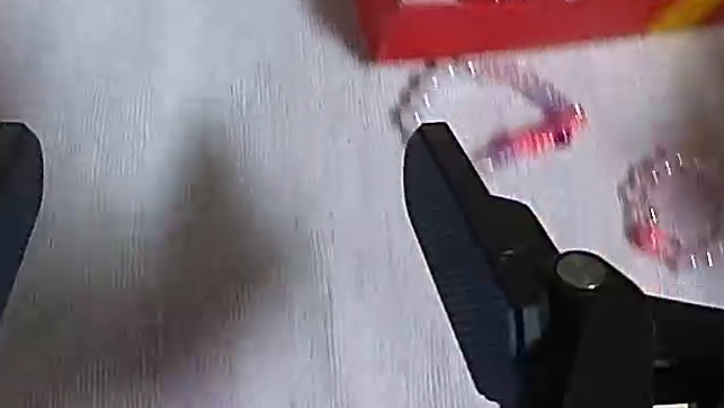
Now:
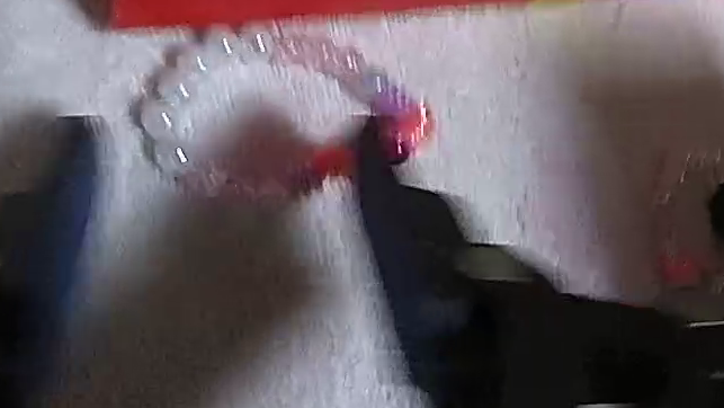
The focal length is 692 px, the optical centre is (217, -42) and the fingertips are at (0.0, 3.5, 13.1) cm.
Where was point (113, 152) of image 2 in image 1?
[382, 148]
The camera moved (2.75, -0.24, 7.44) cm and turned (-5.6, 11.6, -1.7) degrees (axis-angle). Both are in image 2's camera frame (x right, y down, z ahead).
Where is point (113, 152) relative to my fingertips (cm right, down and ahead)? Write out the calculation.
Same point in image 1: (382, 148)
Lens distortion: too large to triangulate
Depth: about 13.3 cm
Right of the camera: about -2.1 cm
Down from the camera: about 3.9 cm
From the fingertips = (right, down, depth) - fingertips = (-2.1, 3.9, 13.3) - (0.0, 3.5, 13.1) = (-2.1, 0.4, 0.2) cm
Is that point where the fingertips would close? maybe
